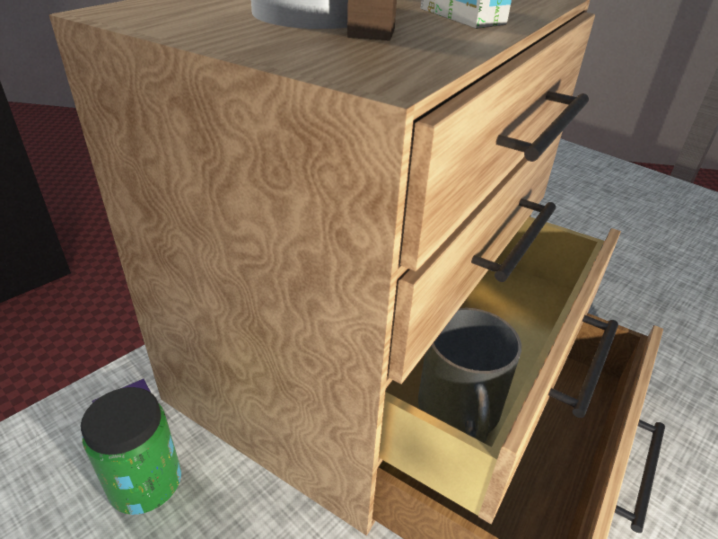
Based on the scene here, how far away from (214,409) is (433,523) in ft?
0.91

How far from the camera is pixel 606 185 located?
122.2 cm

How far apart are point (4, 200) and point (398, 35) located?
1638 mm

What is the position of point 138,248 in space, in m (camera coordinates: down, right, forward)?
(-0.021, -0.217, 0.525)

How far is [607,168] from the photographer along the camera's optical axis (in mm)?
1293

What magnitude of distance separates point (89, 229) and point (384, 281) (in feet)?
6.76

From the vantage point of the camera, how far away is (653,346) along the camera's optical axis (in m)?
0.65

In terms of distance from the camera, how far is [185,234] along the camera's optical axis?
0.47 meters

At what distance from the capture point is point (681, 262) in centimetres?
98.9

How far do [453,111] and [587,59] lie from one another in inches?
102.60

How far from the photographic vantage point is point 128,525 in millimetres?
566

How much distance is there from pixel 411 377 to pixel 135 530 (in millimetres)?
333

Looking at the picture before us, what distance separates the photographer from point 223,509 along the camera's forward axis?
1.914 ft

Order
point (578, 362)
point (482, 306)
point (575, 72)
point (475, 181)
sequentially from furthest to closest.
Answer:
point (578, 362)
point (482, 306)
point (575, 72)
point (475, 181)

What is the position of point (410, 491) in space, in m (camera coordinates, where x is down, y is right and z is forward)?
(0.212, 0.049, 0.509)

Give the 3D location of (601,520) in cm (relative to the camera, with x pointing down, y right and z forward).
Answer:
(22.3, 21.6, 47.4)

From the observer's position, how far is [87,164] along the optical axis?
2.54 m

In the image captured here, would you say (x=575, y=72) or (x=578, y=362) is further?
(x=578, y=362)

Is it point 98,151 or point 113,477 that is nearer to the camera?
point 98,151

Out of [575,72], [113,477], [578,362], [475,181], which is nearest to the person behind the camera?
[475,181]

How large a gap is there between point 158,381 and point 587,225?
2.805ft

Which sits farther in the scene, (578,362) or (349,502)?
(578,362)

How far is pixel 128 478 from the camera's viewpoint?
0.53m
